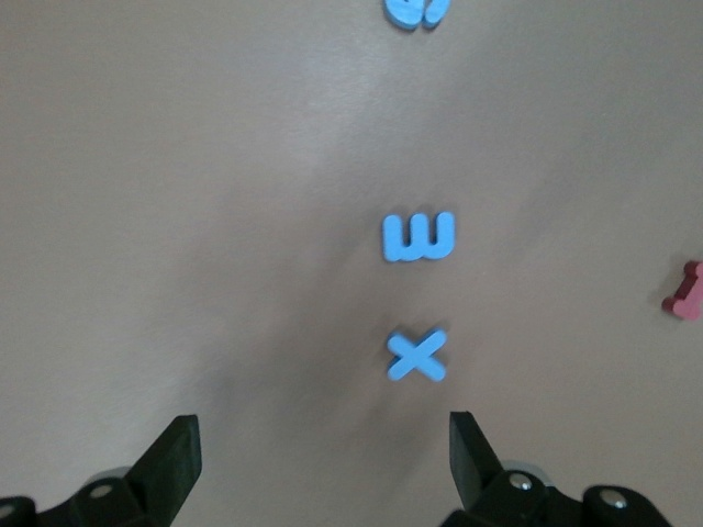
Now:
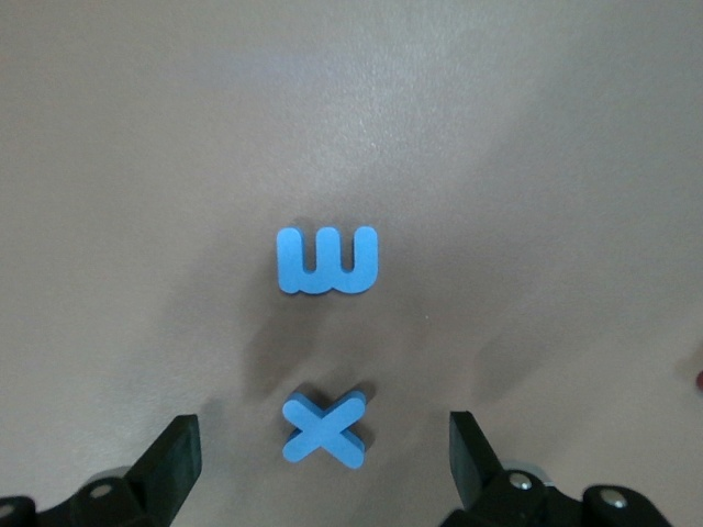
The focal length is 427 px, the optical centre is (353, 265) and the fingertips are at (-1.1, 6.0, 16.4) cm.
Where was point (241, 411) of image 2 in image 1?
[356, 346]
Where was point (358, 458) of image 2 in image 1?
[441, 373]
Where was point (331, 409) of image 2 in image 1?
[422, 340]
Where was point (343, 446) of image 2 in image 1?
[430, 365]
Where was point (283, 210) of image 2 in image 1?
[385, 202]
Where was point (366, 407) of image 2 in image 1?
[446, 337]
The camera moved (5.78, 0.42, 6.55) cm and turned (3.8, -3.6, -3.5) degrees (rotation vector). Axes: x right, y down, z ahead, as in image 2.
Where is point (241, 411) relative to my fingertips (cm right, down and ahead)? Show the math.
Match in image 1: (356, 346)
Lens distortion: small
With the camera's turn undone = (356, 346) rotated by (-3.8, 3.6, 3.5) degrees = (377, 377)
Shift in x = 377 - 241 = 136 px
Pixels from centre = 377 - 353 = 24 px
Depth = (focal length × move right - pixels from centre × move ahead) / shift = (427 × 5.78 - 24 × 6.55) / 136 = (2468.06 - 157.2) / 136 = 2310.86 / 136 = 17.0 cm
Right of the camera = (x - centre x) × depth / focal length = (241 - 353) × 17.0 / 427 = -4.5 cm
Down from the camera = (y - centre y) × depth / focal length = (411 - 265) × 17.0 / 427 = 5.8 cm
From the fingertips = (right, down, depth) - fingertips = (-4.5, 5.8, 17.0) - (-1.1, 6.0, 16.4) = (-3.4, -0.2, 0.6) cm
Between the fingers? maybe
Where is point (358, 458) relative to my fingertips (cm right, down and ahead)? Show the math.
Match in image 1: (441, 373)
Lens distortion: small
With the camera's turn undone = (441, 373) rotated by (-3.8, 3.6, 3.5) degrees = (463, 412)
Shift in x = 463 - 358 = 105 px
Pixels from centre = 463 - 353 = 110 px
Depth = (focal length × move right - pixels from centre × move ahead) / shift = (427 × 5.78 - 110 × 6.55) / 105 = (2468.06 - 720.5) / 105 = 1747.56 / 105 = 16.6 cm
Right of the camera = (x - centre x) × depth / focal length = (358 - 353) × 16.6 / 427 = 0.2 cm
Down from the camera = (y - centre y) × depth / focal length = (458 - 265) × 16.6 / 427 = 7.5 cm
From the fingertips = (right, down, depth) - fingertips = (0.2, 7.5, 16.6) - (-1.1, 6.0, 16.4) = (1.3, 1.5, 0.2) cm
Between the fingers? maybe
